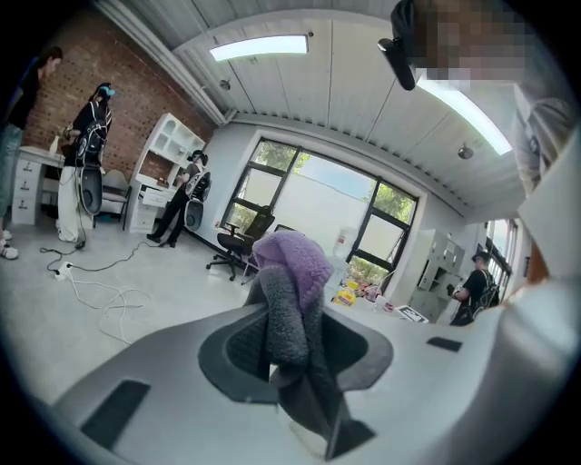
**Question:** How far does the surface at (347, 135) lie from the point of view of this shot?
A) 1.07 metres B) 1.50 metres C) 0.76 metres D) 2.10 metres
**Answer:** D) 2.10 metres

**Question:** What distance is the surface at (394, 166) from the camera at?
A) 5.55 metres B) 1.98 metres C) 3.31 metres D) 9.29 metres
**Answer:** B) 1.98 metres

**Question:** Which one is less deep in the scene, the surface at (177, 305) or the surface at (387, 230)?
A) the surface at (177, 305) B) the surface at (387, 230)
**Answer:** A) the surface at (177, 305)

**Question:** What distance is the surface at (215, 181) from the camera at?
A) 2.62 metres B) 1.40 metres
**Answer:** A) 2.62 metres

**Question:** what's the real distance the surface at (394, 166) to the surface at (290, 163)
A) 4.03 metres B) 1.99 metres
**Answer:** B) 1.99 metres

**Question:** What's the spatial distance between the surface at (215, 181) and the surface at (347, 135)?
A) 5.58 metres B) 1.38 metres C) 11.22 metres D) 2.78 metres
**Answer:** D) 2.78 metres

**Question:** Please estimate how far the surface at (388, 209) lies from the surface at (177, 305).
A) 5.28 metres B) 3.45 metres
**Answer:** B) 3.45 metres

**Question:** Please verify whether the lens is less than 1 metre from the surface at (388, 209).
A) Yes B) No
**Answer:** B) No

